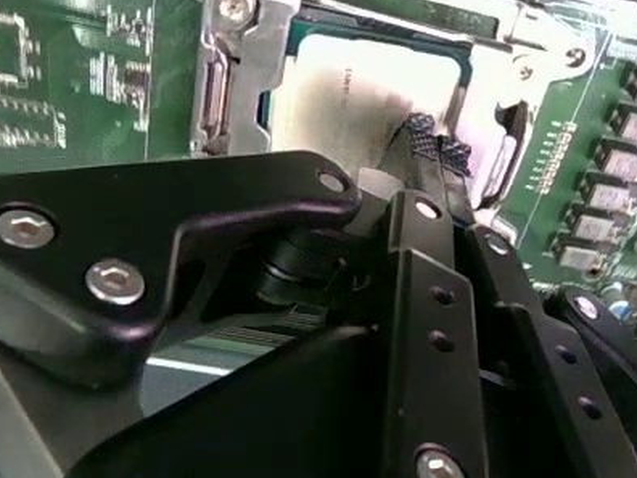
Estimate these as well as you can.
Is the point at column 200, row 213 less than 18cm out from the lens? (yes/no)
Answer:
yes
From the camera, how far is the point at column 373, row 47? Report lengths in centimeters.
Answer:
14
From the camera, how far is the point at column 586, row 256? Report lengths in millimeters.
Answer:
175
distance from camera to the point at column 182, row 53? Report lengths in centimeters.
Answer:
16
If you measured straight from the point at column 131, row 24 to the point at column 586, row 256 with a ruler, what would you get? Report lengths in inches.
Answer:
5
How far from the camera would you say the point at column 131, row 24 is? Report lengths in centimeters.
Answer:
15
